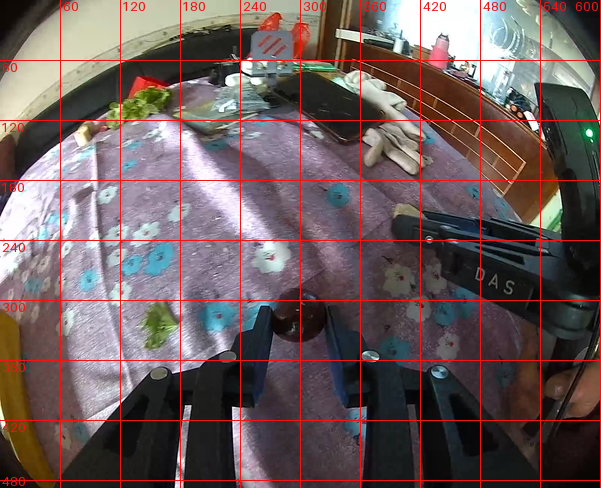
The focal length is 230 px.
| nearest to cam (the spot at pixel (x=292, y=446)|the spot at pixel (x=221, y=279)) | the spot at pixel (x=292, y=446) |
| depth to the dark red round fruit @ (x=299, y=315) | 107 mm |
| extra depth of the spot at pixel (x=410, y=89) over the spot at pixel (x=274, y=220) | 520 mm |
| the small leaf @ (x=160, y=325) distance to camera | 119 mm |
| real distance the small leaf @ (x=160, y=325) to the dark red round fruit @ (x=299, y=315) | 88 mm |
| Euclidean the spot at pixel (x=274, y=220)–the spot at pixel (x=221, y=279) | 55 mm |
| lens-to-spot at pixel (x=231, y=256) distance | 149 mm |
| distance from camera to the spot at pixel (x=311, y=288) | 139 mm |
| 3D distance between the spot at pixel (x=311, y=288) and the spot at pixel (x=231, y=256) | 57 mm |
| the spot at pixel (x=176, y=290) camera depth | 133 mm |
